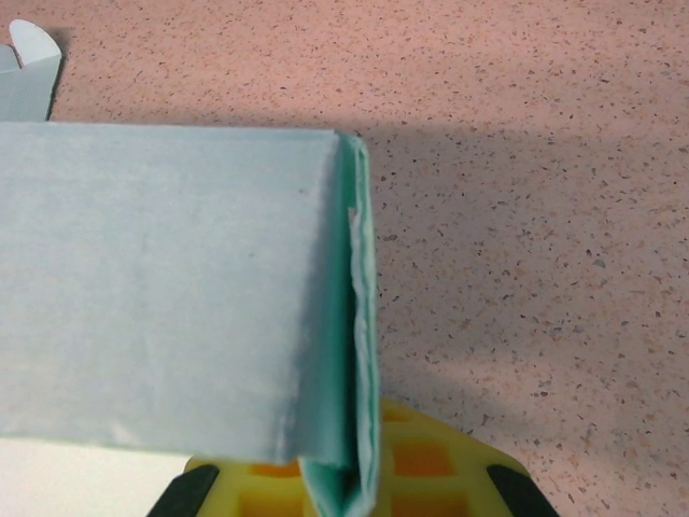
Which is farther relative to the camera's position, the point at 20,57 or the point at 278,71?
the point at 20,57

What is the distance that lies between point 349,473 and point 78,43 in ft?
1.406

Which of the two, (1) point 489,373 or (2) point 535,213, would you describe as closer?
(1) point 489,373

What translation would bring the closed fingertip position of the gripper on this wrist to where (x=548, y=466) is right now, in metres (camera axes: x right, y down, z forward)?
(0.081, 0.048, 0.077)

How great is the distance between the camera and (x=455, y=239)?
218 millimetres

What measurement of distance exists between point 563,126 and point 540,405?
153mm

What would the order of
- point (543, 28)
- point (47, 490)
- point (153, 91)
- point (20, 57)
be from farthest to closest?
point (20, 57) > point (153, 91) > point (543, 28) > point (47, 490)

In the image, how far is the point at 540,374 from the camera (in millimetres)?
185

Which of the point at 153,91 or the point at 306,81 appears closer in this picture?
the point at 306,81

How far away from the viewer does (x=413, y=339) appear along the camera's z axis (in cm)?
20.1

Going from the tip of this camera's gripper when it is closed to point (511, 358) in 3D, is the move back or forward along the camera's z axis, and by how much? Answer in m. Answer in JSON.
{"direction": "forward", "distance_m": 0.096}

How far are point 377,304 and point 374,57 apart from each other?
0.573ft

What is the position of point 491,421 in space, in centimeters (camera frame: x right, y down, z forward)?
(6.3, 6.8, 18.0)

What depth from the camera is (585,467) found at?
0.167m

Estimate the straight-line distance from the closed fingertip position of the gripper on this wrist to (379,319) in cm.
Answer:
11.6

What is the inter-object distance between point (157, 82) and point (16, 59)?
150mm

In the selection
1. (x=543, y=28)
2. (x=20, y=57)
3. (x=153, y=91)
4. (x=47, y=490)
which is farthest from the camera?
(x=20, y=57)

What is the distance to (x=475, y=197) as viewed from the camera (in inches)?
8.90

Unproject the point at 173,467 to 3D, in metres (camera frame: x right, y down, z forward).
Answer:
(-0.080, 0.095, 0.194)

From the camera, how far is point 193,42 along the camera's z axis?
326 millimetres

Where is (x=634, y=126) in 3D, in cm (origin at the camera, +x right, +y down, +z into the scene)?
(15.7, -7.4, 22.7)

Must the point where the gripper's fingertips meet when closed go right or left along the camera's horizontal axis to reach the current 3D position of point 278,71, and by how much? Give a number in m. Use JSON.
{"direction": "left", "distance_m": 0.049}

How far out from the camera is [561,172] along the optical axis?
0.731 feet

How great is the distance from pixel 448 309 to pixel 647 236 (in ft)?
0.335

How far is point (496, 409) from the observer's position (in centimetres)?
18.2

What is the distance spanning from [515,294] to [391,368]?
0.069 m

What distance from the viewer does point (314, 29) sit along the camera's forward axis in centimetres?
30.6
